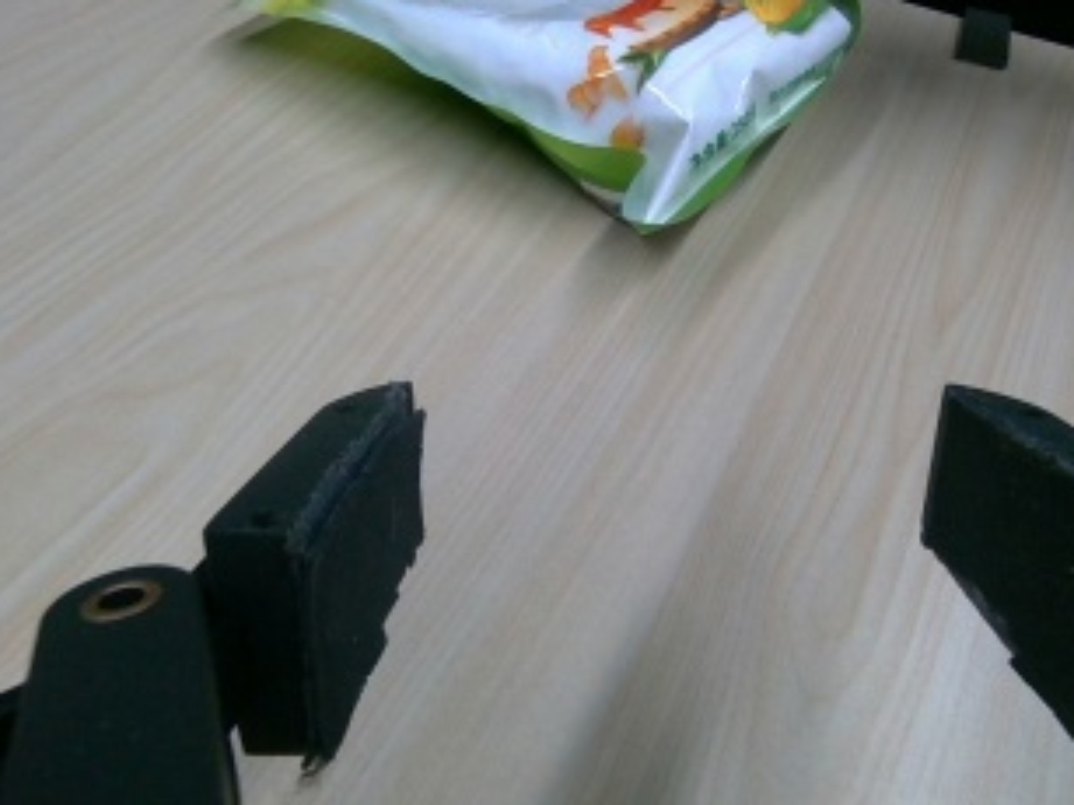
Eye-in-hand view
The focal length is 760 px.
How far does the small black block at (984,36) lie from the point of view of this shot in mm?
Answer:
The small black block at (984,36) has a depth from the camera of 326 mm.
